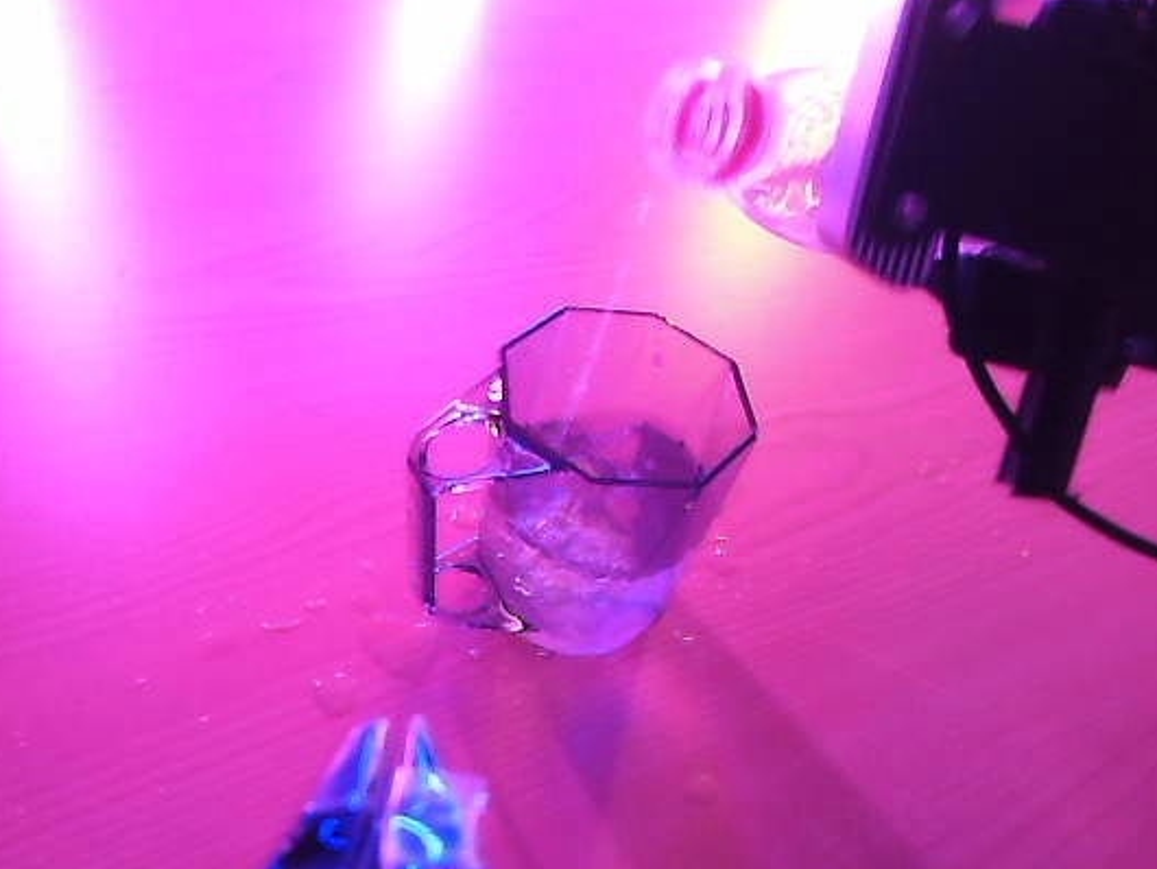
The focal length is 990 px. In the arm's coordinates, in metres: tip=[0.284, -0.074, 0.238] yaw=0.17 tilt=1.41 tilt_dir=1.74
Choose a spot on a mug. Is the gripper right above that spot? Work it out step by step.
Mug: at (597, 507)
Spot straight below the gripper: below the image
Error right in the image ~ 0.045 m
Error up in the image ~ 0.149 m
Image right, in the arm's axes = (cos(yaw), sin(yaw)) = (cos(0.17), sin(0.17)) = (0.986, 0.169)
Image up, in the arm's axes = (-sin(yaw), cos(yaw)) = (-0.169, 0.986)
Move = error right * image right + error up * image up = 0.045 * (0.986, 0.169) + 0.149 * (-0.169, 0.986) = (0.019, 0.155) m
New position = tip + move = (0.284, -0.074) + (0.019, 0.155) = (0.303, 0.081) m
Length of the move = sqrt(0.019**2 + 0.155**2) = 0.156 m
Lined up (within 0.02 m)? 0.156 >= 0.02, so no
